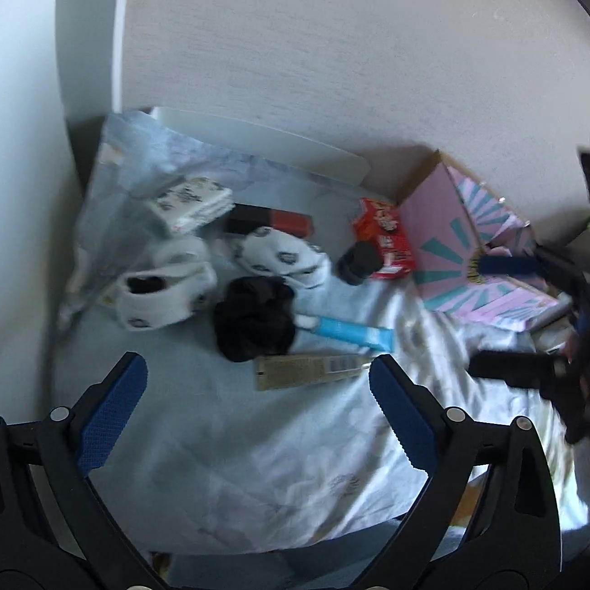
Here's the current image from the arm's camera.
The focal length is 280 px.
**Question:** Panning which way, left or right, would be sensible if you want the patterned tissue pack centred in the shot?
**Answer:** left

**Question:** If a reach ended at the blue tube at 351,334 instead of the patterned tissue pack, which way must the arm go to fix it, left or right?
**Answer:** left

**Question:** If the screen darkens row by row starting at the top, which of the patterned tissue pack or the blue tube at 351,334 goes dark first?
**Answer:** the patterned tissue pack

